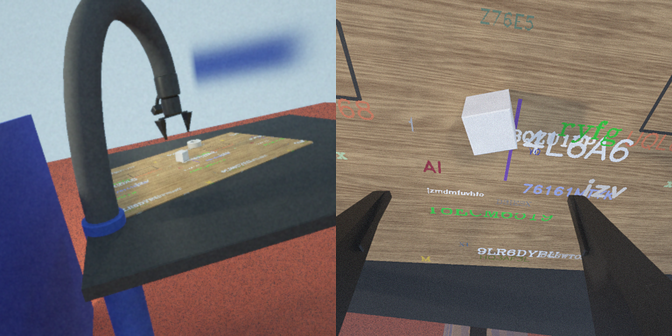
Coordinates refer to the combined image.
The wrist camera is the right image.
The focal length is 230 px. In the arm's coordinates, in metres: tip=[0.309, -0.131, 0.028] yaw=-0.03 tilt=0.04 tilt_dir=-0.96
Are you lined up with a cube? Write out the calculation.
Cube: pixel (490, 122)
Where the gripper would land: (484, 133)
Error right in the picture ≈ 0.003 m
Error up in the picture ≈ 0.007 m
Picture right, in the arm's axes = (cos(yaw), sin(yaw)) = (cos(-0.03), sin(-0.03)) = (1.000, -0.030)
Picture up, in the arm's axes = (-sin(yaw), cos(yaw)) = (0.030, 1.000)
Move = error right × picture right + error up × picture up = 0.003 × (1.000, -0.030) + 0.007 × (0.030, 1.000) = (0.003, 0.007) m
Goal = tip + move = (0.309, -0.131) + (0.003, 0.007) = (0.312, -0.124) m
Length of the move = √(0.003² + 0.007²) = 0.008 m
Lined up (within 0.02 m)? 0.008 < 0.02, so yes
